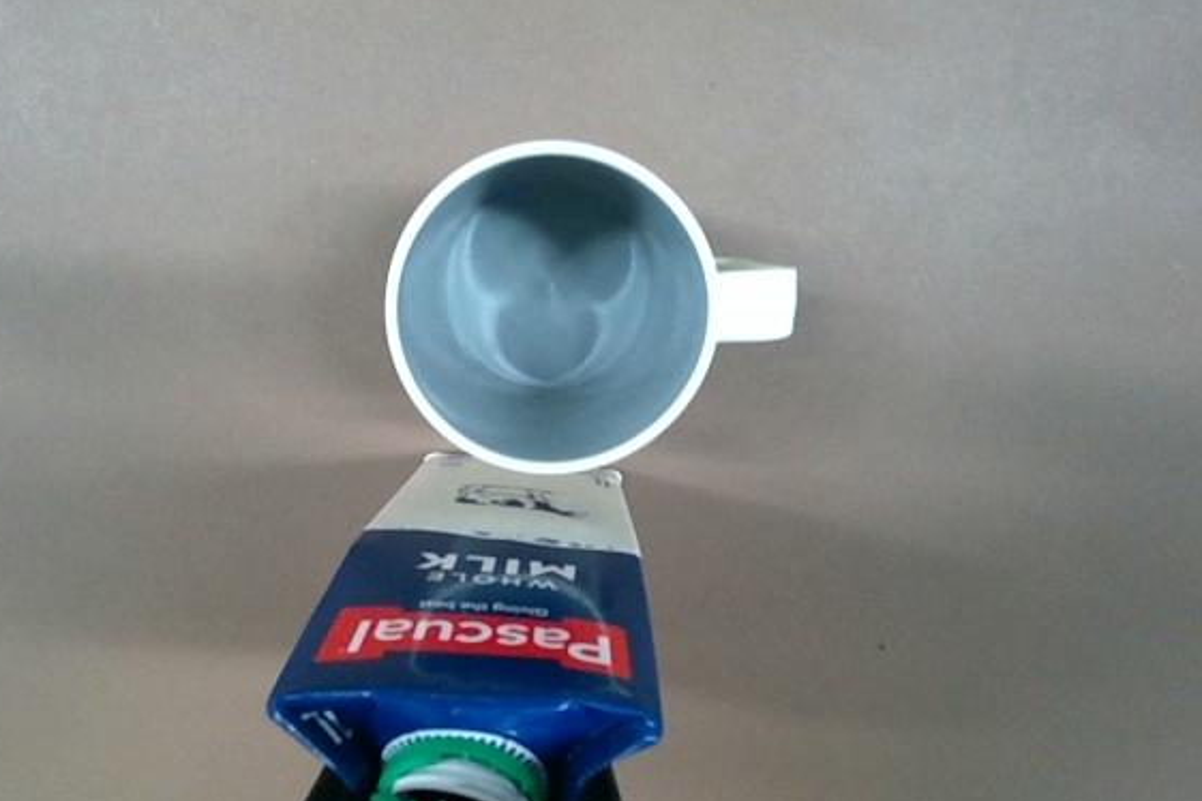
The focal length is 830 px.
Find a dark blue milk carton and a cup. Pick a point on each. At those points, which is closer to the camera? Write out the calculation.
Dark blue milk carton: pixel (476, 637), depth ≈ 15.7 cm
Cup: pixel (549, 303), depth ≈ 29.3 cm
Depths: 15.7 < 29.3
Closer to the camera: dark blue milk carton
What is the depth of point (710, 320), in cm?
20.2
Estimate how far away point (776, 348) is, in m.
0.30
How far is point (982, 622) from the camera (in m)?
0.33
